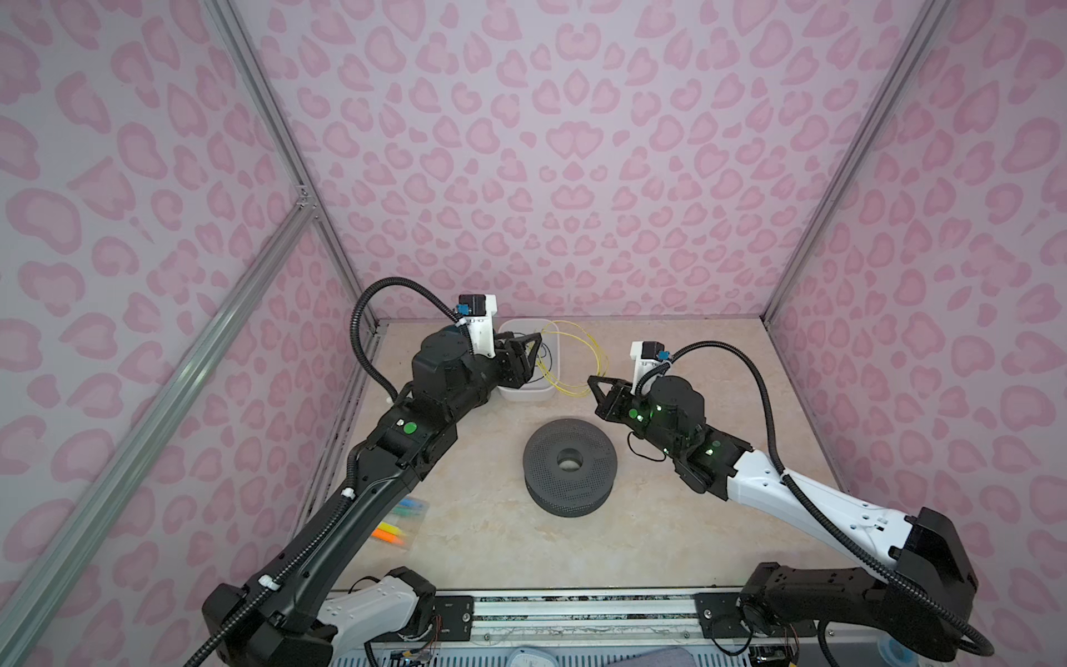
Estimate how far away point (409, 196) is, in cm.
97.4
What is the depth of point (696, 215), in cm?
102.1
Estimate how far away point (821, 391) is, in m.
1.049
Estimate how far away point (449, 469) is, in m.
0.936
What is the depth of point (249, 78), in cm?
75.5
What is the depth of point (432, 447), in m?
0.490
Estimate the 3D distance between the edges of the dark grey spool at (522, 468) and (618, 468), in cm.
20.1
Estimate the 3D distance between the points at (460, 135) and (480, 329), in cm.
52.1
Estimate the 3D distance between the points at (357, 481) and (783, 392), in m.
1.013
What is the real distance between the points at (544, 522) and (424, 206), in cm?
76.8
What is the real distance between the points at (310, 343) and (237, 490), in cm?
36.1
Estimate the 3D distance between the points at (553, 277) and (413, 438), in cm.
75.9
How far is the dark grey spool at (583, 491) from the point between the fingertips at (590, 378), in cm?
24.3
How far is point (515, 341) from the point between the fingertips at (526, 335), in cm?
9.1
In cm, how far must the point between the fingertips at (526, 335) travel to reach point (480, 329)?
10.9
